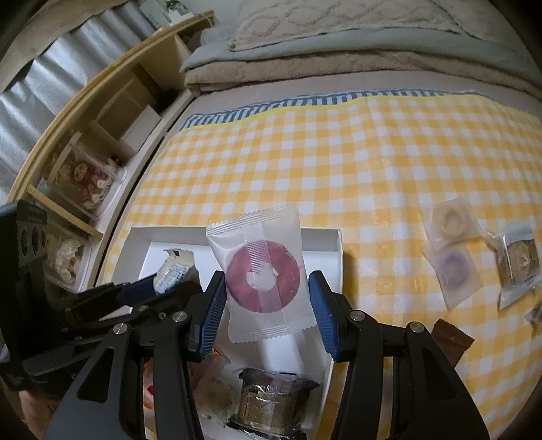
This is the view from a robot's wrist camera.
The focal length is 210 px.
<question>Between the spot at (x=265, y=175) and the spot at (x=315, y=374), what's the distance?
1: 14.2 centimetres
2: 49.8 centimetres
3: 26.6 centimetres</question>
<answer>3</answer>
<question>How far is the spot at (x=286, y=373) from where the picture was taken?
1: 33.2 centimetres
2: 15.8 centimetres</question>
<answer>2</answer>
<question>Is the spot at (x=356, y=258) nearer to the point the photo was taken from than the spot at (x=315, y=374)?
1: Yes
2: No</question>
<answer>2</answer>
<question>what is the distance from camera to the spot at (x=265, y=175) minus the distance to the spot at (x=436, y=241)
1: 10.2 centimetres
2: 14.3 centimetres</question>
<answer>2</answer>
<question>Can you tell if the spot at (x=298, y=72) is closer to the camera than the spot at (x=235, y=390)?
1: Yes
2: No</question>
<answer>2</answer>
<question>distance from the spot at (x=235, y=390) to the spot at (x=436, y=241)?
1: 26.1 centimetres
2: 50.1 centimetres
3: 185.1 centimetres
4: 96.3 centimetres</question>
<answer>1</answer>
<question>What is the direct line distance between the spot at (x=286, y=373) and the spot at (x=356, y=258)?
1: 28.4 centimetres
2: 59.7 centimetres
3: 13.5 centimetres</question>
<answer>3</answer>
